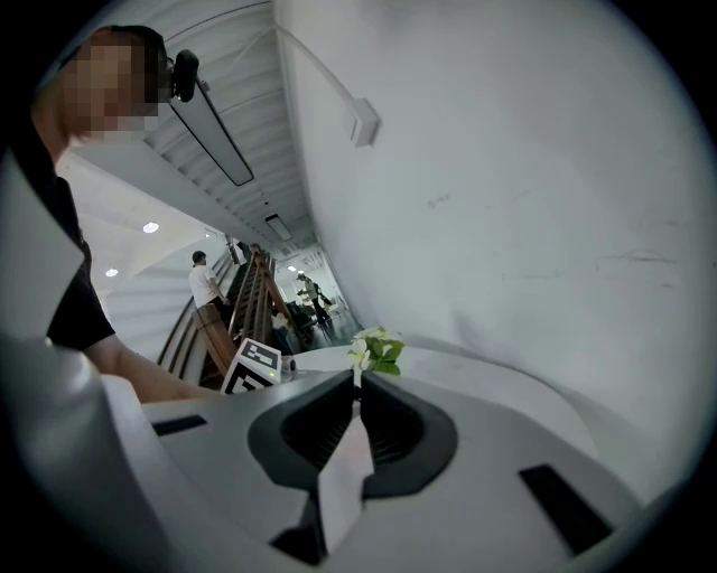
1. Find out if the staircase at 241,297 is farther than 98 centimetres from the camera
Yes.
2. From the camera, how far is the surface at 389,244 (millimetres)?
543 millimetres.
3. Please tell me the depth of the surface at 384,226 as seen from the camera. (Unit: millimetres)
512 millimetres.
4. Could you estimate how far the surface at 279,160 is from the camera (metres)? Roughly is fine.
1.52 metres.
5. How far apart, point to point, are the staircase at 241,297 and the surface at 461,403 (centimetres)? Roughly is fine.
220 centimetres.
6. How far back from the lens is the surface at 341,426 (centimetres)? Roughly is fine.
9 centimetres.
